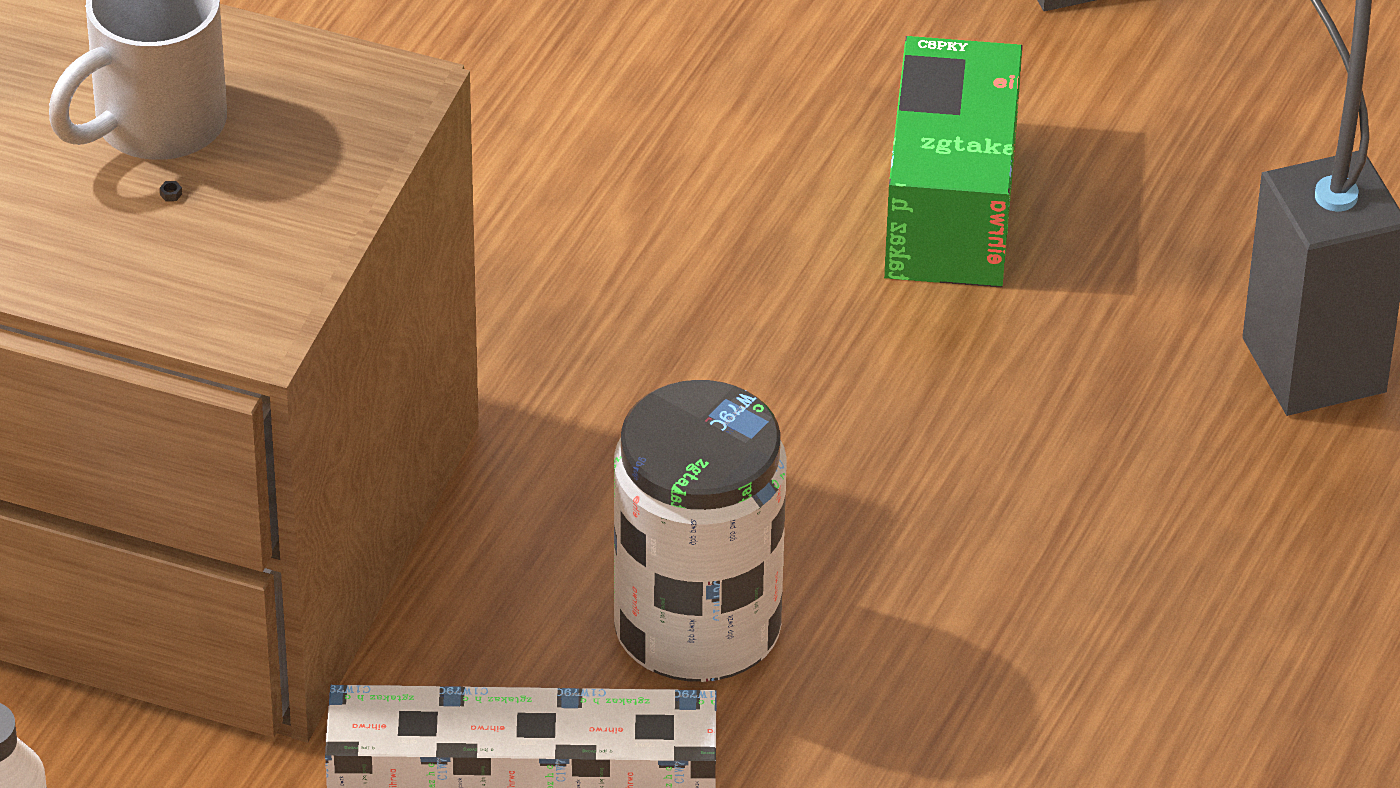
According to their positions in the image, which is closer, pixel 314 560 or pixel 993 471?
pixel 314 560

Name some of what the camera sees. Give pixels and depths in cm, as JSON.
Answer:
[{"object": "box", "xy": [953, 161], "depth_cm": 299.8}, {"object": "jar", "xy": [699, 531], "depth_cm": 273.7}]

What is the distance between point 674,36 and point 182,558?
59.7cm

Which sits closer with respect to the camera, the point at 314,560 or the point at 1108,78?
the point at 314,560

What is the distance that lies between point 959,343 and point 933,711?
0.27 m

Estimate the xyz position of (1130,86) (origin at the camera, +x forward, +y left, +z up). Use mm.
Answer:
(3151, -249, 178)

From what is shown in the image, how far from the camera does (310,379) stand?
8.666ft

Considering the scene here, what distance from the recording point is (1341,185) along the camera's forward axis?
2892 mm

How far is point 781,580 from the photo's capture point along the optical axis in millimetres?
2815

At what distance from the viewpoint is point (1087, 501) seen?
292.0cm

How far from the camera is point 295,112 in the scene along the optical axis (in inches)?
108.09

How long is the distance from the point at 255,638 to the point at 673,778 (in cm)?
22.2

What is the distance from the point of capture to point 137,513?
2694mm

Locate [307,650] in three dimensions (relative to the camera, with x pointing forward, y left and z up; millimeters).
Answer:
(2752, 198, -130)

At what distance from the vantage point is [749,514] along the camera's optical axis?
2739 mm

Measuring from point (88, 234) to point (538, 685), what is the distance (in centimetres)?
34.6

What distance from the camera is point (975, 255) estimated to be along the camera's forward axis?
3017mm

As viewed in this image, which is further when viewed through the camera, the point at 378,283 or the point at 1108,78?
the point at 1108,78
